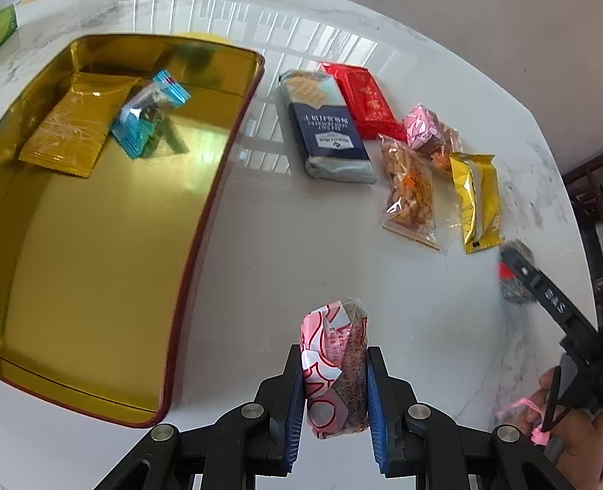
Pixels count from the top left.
* **depth to the navy cracker pack at (333, 133):** 8.6 inches.
* **the red packet at (367, 99) z-depth:** 10.2 inches.
* **depth at the pink-and-white wrapped snack at (335, 375):** 3.7 inches.
* **the white counter at (284, 249) z-depth:** 7.5 inches.
* **measured distance the red packet at (367, 99) to point (445, 205):** 5.0 inches.
* **closer to camera (the blue-wrapped sweet at (149, 114) vs point (444, 74)):** The blue-wrapped sweet at (149, 114).
